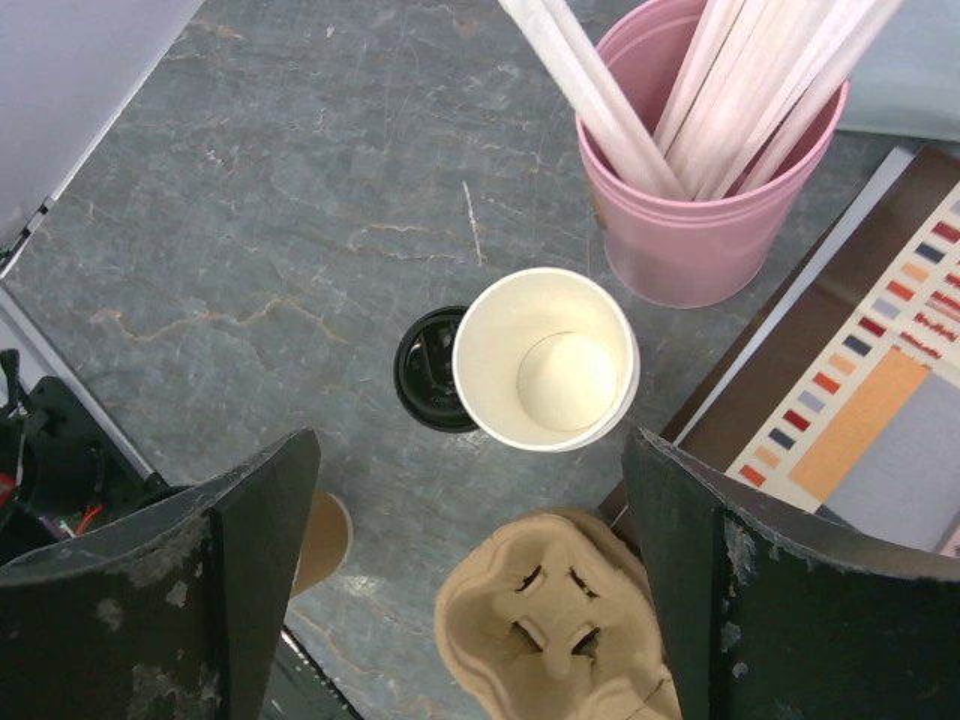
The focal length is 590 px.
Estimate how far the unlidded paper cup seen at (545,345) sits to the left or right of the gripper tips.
right: 46 mm
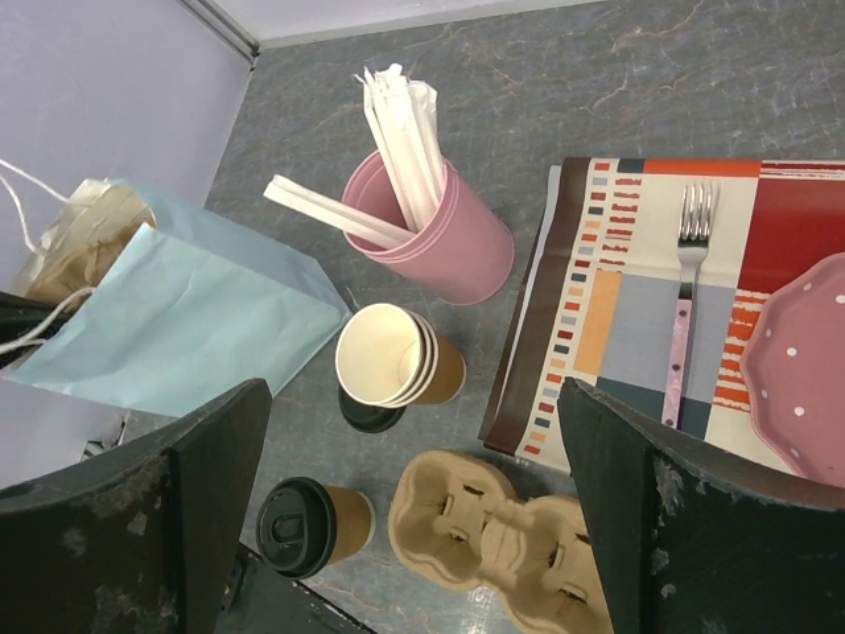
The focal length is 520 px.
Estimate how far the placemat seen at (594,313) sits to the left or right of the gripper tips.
right: 165 mm
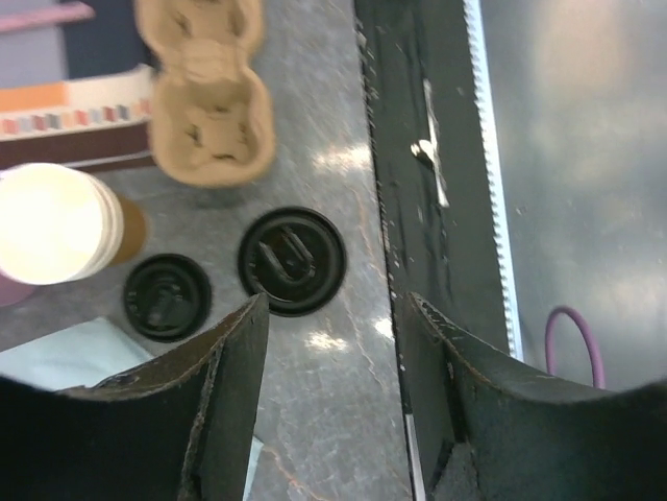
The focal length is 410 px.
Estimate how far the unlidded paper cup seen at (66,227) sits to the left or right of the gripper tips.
left: 199 mm
